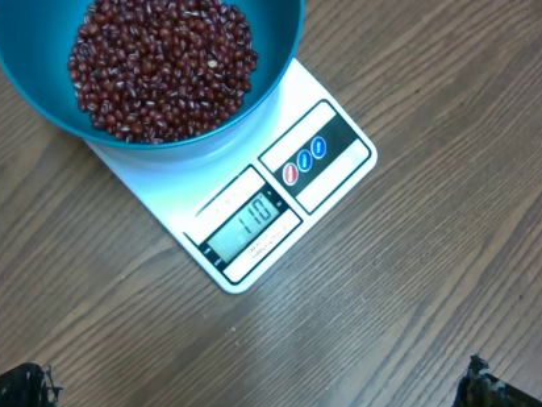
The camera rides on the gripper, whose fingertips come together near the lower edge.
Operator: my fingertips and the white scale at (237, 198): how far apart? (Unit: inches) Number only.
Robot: 8.4
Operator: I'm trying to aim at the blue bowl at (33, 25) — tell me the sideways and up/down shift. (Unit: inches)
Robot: left: 5.2 and up: 3.0
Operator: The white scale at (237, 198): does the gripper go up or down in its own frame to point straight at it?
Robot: down
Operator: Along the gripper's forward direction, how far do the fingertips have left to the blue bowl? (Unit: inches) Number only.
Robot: 8.1
